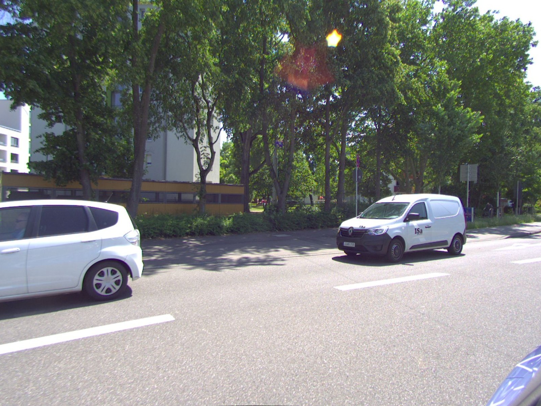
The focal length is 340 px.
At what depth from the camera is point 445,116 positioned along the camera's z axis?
1817 cm

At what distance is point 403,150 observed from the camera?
2365cm

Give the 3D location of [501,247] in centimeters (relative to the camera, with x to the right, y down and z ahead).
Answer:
(797, 147, 1189)

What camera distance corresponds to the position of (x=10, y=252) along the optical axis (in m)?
4.37

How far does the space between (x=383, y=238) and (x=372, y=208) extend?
1.94 meters

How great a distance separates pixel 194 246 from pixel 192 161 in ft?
90.6

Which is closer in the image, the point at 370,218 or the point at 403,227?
the point at 403,227

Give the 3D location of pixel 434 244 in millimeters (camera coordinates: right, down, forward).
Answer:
(4528, 1103, 9482)

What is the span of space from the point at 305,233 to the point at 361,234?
5825 mm

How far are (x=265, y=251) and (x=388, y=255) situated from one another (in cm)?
343

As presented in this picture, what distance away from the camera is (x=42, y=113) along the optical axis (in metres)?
10.7

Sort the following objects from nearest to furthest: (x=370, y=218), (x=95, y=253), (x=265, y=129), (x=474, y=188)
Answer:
(x=95, y=253) → (x=370, y=218) → (x=265, y=129) → (x=474, y=188)

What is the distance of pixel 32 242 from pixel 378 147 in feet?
67.2

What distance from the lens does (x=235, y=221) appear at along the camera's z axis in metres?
14.4

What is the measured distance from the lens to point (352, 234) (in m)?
9.09

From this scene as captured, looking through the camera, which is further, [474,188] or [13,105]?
[474,188]

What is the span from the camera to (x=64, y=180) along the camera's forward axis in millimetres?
11203

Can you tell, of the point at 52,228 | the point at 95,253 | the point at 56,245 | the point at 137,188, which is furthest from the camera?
the point at 137,188

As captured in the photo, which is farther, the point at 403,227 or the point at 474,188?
the point at 474,188

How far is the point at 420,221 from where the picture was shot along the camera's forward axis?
9.27 metres

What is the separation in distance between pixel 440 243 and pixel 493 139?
2339cm

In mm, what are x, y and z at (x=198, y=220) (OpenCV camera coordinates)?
(-2860, 673, 13176)

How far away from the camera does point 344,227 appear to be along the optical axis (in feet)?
30.9
